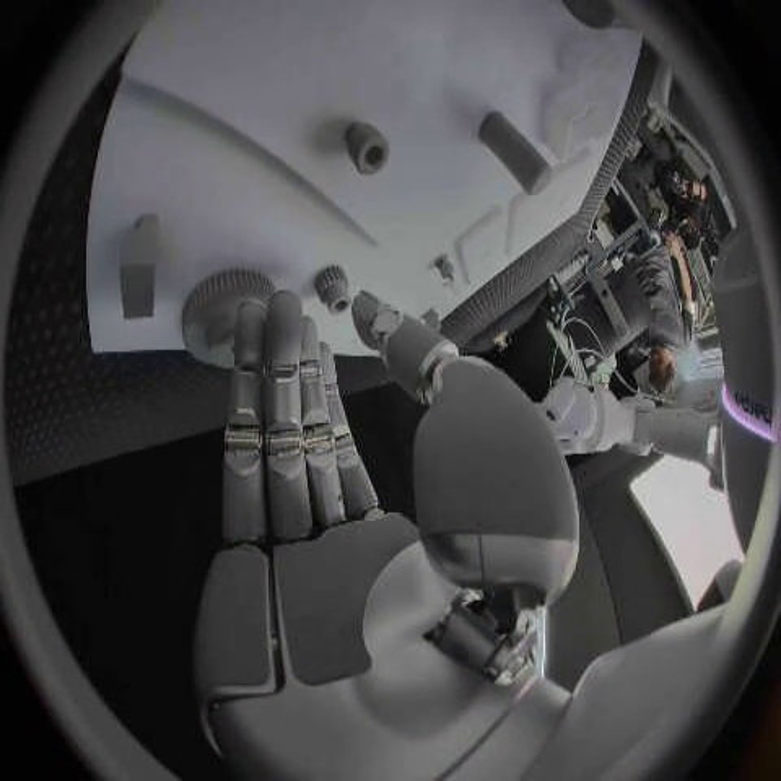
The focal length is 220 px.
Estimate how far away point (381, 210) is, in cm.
10.1
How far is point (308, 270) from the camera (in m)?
0.12
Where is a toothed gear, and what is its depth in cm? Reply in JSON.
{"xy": [212, 300], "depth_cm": 8.4}
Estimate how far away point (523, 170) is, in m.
0.06
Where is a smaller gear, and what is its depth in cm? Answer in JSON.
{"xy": [334, 285], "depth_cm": 12.9}
